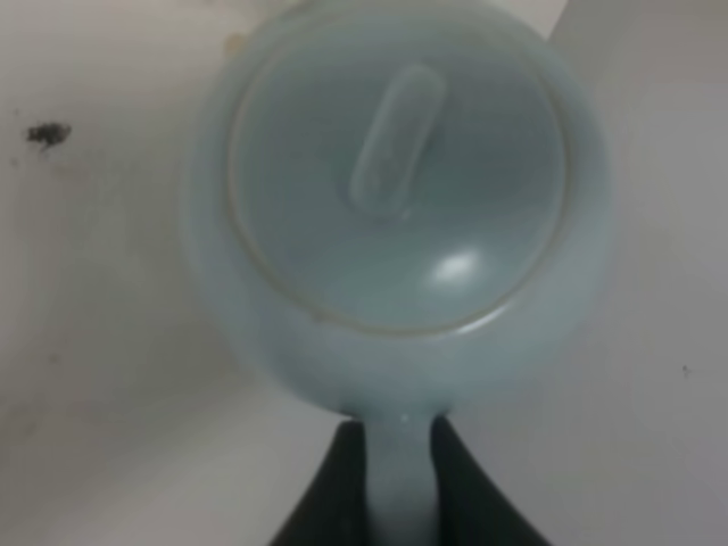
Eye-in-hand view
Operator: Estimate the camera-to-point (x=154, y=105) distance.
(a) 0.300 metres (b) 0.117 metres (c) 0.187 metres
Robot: c
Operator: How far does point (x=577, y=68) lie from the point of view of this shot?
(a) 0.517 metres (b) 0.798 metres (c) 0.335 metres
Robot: c
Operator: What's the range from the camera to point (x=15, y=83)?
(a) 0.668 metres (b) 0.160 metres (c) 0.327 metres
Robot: b
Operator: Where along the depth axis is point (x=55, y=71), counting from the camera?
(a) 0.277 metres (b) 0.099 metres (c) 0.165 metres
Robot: c
